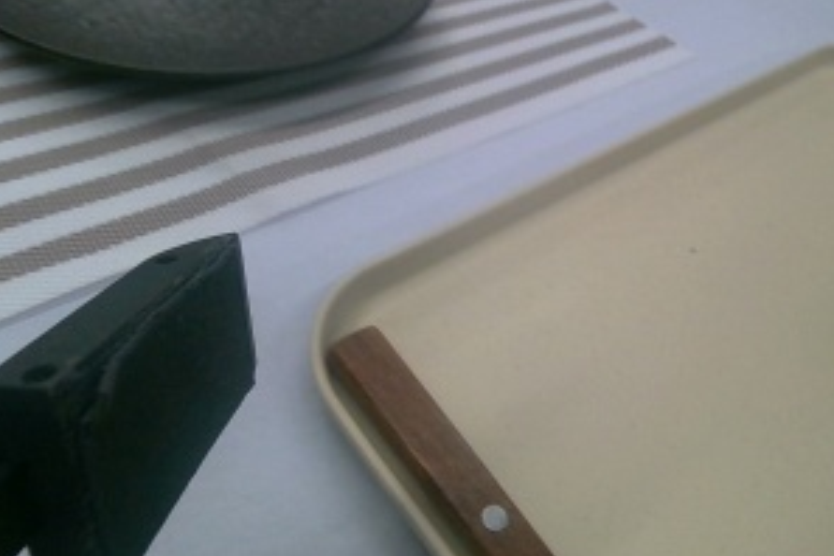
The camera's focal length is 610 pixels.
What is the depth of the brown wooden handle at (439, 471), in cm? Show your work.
Physical span ≈ 1.4 cm
Edges: (423, 484), (470, 448)
Apparent span = sqrt((470 - 423)^2 + (484 - 448)^2) = 59 px
Distance from the camera = focal length * physical span / apparent span = 610 * 1.4 / 59 = 14.5 cm
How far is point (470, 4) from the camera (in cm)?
34.7
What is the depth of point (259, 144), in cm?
23.5
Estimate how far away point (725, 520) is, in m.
0.16
